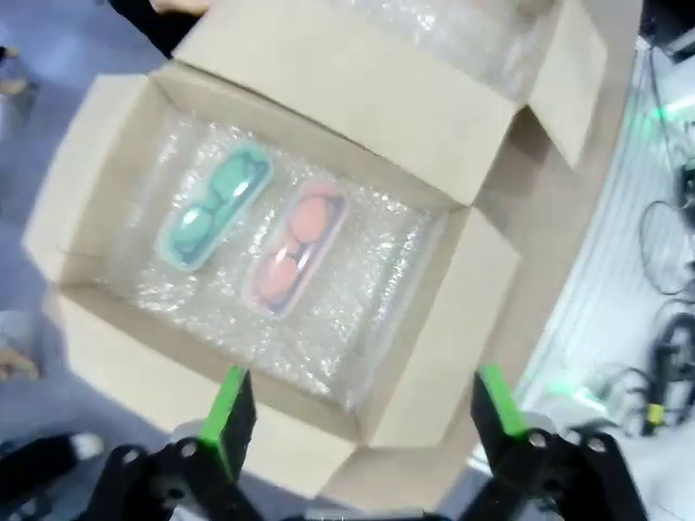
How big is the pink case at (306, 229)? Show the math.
Real span ≈ 17.3 cm
Edge pixels: (257, 312), (334, 183)
Span in the image = √((334 − 257)² + (312 − 183)²) = 150 px
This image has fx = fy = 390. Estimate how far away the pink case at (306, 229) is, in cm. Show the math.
Depth = focal length × real span / span in the image = 390 × 17.3 / 150 = 45.0 cm
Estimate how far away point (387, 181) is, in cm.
42.5
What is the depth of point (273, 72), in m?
0.38
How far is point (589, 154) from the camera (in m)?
0.48
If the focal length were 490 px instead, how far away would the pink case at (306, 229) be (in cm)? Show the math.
Depth = focal length × real span / span in the image = 490 × 17.3 / 150 = 56.5 cm
